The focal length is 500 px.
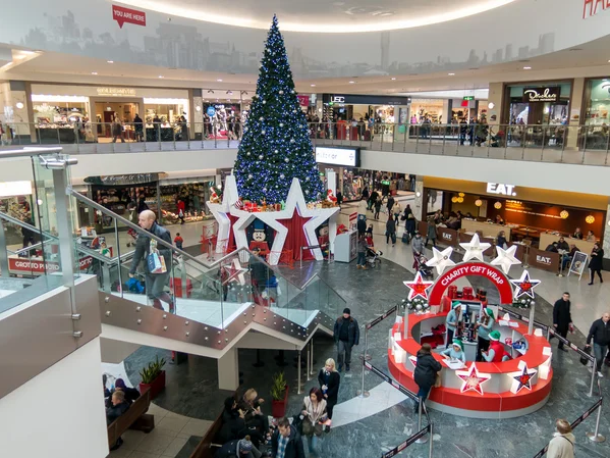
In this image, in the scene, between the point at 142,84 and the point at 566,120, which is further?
the point at 142,84

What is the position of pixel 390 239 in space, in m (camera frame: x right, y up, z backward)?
(3.72, -0.44, -21.69)

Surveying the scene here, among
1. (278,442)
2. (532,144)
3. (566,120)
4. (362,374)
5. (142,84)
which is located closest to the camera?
(278,442)

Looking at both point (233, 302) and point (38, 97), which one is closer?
point (233, 302)

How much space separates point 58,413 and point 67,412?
80 millimetres

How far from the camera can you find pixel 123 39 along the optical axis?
55.2ft

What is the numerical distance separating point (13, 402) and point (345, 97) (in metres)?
28.7

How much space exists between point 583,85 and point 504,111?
3.59m

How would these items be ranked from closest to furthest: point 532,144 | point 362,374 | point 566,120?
point 362,374 → point 532,144 → point 566,120

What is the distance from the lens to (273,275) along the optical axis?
30.4 feet

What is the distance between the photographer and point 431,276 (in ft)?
52.1

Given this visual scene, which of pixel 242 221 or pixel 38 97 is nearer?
pixel 242 221

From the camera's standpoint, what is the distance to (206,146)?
22.3 meters

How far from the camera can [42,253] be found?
143 inches

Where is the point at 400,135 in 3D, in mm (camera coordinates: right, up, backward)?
(4065, 3977, -21176)

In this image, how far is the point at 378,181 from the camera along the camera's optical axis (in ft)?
109

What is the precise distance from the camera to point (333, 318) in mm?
11766

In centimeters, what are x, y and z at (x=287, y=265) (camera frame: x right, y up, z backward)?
(-61, -130, -1772)

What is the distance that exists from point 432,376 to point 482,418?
1.32 metres

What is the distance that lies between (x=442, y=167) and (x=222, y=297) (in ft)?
46.2

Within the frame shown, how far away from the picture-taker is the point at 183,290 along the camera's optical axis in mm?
6674

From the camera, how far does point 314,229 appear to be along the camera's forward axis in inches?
722

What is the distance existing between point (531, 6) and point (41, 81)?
62.8 feet
